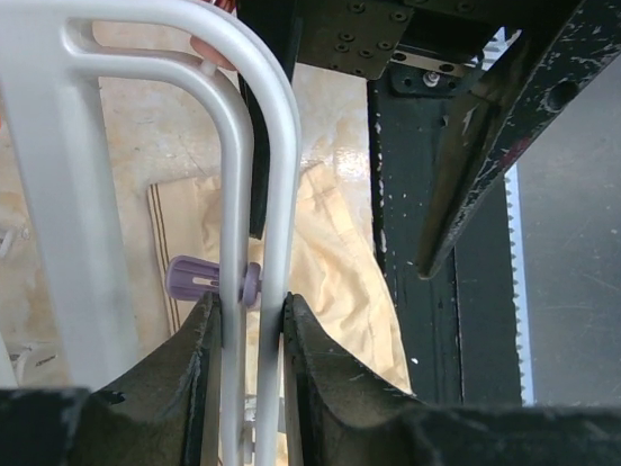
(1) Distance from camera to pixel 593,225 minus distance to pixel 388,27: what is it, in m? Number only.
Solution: 0.285
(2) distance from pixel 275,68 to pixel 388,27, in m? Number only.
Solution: 0.086
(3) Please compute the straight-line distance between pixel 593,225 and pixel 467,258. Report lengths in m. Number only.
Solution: 0.131
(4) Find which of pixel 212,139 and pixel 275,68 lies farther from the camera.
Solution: pixel 212,139
